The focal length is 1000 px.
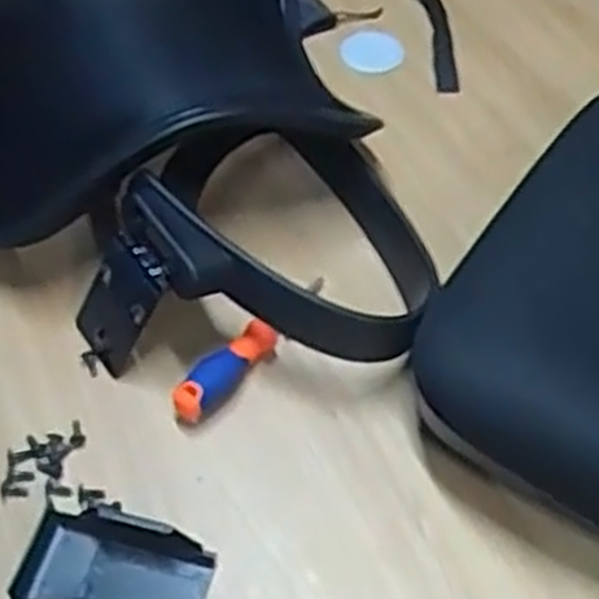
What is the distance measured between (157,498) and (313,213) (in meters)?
0.337

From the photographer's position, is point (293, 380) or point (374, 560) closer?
point (374, 560)

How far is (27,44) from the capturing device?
1.118 metres

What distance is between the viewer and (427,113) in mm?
1074

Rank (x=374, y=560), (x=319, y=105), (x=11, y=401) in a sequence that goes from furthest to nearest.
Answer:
(x=319, y=105), (x=11, y=401), (x=374, y=560)

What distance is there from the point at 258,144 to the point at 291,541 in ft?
1.372

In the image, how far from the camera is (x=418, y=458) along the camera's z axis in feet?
2.575

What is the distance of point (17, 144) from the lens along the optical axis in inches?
47.38

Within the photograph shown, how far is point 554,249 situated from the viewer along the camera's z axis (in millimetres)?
849

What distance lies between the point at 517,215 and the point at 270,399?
10.31 inches

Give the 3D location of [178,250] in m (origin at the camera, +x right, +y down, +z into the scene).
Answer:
(-0.094, -0.037, 0.771)

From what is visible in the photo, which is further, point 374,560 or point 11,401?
point 11,401

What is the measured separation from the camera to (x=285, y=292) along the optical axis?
791mm

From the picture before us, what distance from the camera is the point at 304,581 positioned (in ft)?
2.349

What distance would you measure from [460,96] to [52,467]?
590 millimetres

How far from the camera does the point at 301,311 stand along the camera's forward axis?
0.797 metres

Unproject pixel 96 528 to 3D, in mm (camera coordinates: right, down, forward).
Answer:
(-152, 172, 732)

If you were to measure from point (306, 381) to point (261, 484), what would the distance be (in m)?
0.107

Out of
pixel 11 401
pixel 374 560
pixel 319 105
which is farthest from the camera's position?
pixel 319 105

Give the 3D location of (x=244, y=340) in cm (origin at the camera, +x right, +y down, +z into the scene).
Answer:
(-4.6, 3.5, 82.8)

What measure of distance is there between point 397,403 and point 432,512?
3.92 inches

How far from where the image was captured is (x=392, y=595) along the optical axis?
0.711 metres

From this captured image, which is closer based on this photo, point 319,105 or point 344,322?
point 344,322
